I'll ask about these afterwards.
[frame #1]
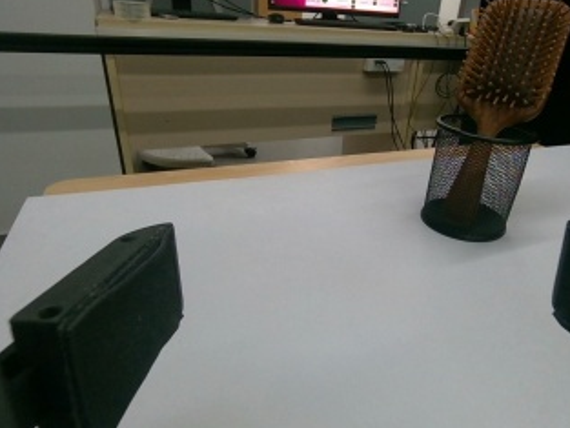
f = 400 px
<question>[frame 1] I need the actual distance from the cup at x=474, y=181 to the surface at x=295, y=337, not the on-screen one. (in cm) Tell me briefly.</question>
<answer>About 21 cm apart.</answer>
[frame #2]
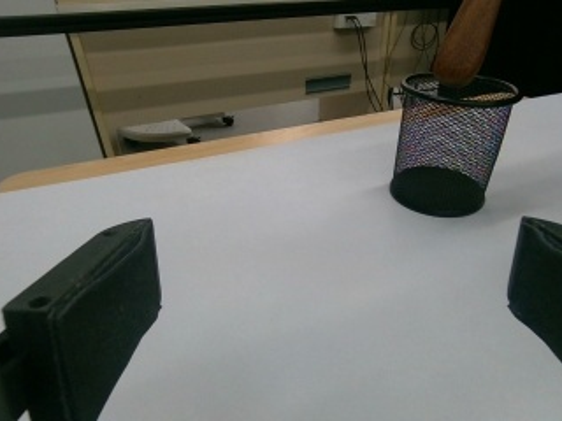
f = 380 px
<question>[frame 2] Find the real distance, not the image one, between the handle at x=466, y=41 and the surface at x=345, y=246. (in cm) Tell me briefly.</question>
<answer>roughly 17 cm</answer>
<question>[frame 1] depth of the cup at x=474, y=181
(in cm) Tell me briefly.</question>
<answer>Approximately 33 cm.</answer>
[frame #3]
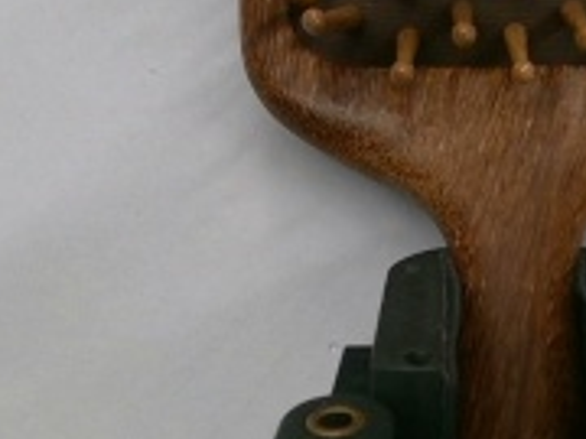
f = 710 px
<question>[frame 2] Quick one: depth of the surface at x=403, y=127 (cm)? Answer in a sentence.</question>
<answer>I'd say 31 cm.</answer>
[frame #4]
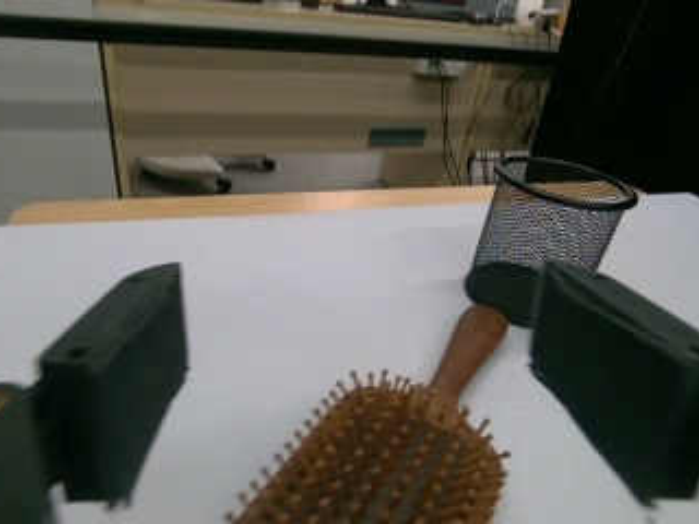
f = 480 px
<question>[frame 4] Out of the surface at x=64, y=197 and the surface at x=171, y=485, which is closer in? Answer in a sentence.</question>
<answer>The surface at x=171, y=485 sits closer.</answer>
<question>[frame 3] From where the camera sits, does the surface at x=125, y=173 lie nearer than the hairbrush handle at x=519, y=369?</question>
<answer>no</answer>
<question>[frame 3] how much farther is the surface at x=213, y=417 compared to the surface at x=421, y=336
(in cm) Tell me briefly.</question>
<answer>Approximately 4 cm.</answer>
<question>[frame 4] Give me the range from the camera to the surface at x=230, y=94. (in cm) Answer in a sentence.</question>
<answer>The camera is 137 cm from the surface at x=230, y=94.</answer>
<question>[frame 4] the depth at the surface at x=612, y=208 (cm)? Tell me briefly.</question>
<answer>About 30 cm from the camera.</answer>
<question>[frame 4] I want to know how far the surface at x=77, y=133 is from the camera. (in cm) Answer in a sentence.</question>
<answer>It's roughly 124 cm from the lens.</answer>
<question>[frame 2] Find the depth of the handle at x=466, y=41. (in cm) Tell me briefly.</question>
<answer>Around 26 cm.</answer>
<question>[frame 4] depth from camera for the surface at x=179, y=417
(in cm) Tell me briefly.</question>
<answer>Maybe 23 cm.</answer>
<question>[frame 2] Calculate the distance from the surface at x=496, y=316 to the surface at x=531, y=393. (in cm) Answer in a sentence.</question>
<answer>They're about 5 cm apart.</answer>
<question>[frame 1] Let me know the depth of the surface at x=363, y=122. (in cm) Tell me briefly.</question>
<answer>Looks like 169 cm.</answer>
